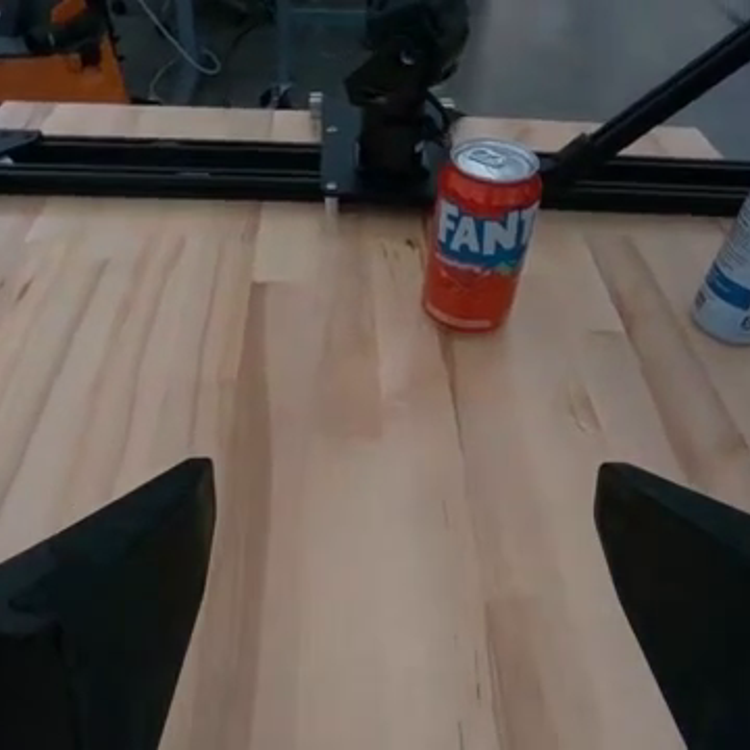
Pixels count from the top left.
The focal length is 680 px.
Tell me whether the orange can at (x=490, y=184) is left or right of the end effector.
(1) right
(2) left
(1)
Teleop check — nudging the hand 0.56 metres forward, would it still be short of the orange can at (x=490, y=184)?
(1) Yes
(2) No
(2)
